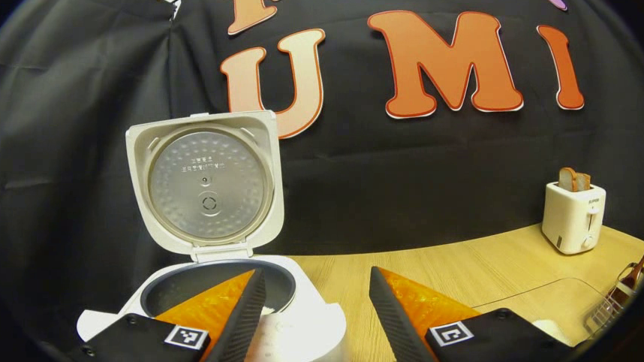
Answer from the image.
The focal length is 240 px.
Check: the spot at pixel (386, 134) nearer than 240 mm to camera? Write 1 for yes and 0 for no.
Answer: 0
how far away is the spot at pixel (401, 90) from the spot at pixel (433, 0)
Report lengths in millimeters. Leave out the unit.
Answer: 334
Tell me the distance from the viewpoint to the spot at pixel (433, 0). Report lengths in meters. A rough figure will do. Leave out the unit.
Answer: 0.41
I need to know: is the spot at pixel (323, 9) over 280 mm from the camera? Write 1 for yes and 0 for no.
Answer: 1
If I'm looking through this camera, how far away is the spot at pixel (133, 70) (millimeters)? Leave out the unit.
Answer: 596
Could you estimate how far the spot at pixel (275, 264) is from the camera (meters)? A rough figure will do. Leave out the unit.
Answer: 0.34
